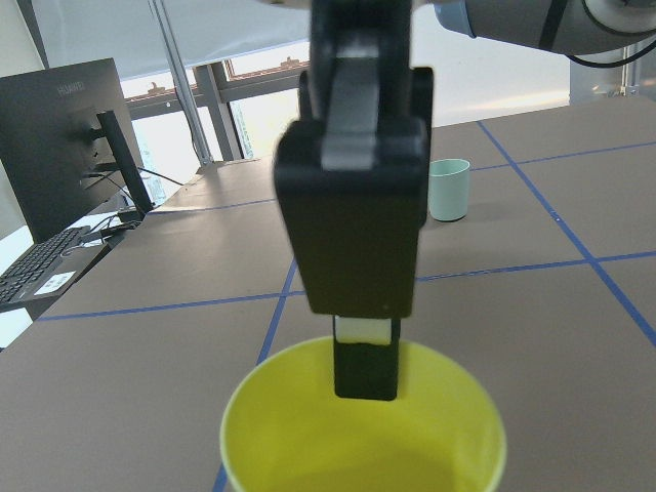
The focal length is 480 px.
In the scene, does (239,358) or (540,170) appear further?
(540,170)

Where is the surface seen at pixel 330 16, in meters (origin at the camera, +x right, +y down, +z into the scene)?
(0.001, -0.051, 0.105)

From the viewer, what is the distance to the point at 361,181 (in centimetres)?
9.8

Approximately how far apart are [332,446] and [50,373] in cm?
55.4

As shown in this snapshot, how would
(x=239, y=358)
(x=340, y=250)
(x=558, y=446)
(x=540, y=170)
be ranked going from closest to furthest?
(x=340, y=250)
(x=558, y=446)
(x=239, y=358)
(x=540, y=170)

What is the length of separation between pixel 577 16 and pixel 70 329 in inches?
27.95

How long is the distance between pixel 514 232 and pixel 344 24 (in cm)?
65.4

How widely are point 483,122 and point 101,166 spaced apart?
983 millimetres

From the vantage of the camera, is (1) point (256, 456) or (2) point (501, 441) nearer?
(2) point (501, 441)

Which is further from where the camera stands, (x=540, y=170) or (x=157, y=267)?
(x=540, y=170)

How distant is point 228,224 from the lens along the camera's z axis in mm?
944

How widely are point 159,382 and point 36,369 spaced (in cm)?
19.7

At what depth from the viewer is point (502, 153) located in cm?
102.1

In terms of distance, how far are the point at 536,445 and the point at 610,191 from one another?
54.0 cm

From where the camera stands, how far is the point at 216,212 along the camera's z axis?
1.026m

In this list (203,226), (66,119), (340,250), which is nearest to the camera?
(340,250)

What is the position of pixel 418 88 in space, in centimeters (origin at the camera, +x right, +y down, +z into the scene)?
(2.7, -4.7, 14.2)

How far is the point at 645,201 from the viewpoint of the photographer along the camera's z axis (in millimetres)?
709

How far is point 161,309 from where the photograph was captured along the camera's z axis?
693mm

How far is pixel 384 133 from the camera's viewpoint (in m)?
0.099

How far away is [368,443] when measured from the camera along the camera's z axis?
0.573ft

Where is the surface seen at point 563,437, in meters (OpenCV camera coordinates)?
(0.189, 0.152, 0.381)

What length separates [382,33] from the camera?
4.19 inches
